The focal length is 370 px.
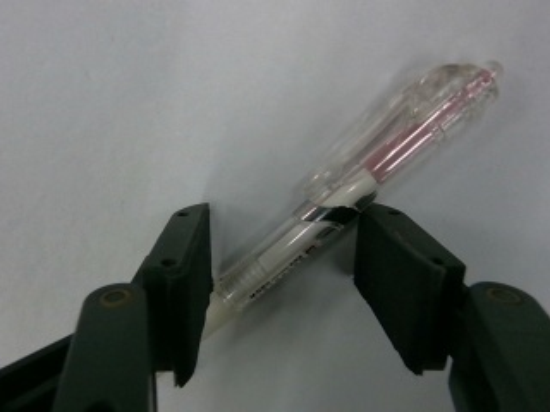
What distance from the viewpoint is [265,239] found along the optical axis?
10.5 centimetres

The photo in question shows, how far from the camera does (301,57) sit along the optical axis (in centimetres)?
9.6

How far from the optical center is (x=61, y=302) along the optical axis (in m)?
0.11

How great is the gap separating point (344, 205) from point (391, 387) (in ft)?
0.20

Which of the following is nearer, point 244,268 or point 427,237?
point 427,237

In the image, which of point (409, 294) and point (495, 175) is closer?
point (409, 294)

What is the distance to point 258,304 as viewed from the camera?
0.367 ft

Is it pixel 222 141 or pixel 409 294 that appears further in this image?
pixel 222 141

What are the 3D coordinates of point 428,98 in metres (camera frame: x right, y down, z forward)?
(0.039, -0.028, 0.098)

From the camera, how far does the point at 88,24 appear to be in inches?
3.72

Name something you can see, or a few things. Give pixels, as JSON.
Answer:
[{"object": "clear pen", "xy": [372, 163]}]

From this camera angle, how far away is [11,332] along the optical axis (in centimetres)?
11.6

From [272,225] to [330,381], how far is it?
54 mm

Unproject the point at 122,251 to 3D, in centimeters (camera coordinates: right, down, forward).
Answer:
(-4.6, 1.4, 10.9)

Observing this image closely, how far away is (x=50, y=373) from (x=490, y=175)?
11.1cm

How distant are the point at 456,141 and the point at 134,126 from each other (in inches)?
3.39

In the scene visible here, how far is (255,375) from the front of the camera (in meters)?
0.12

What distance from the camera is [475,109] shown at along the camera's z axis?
9.8cm
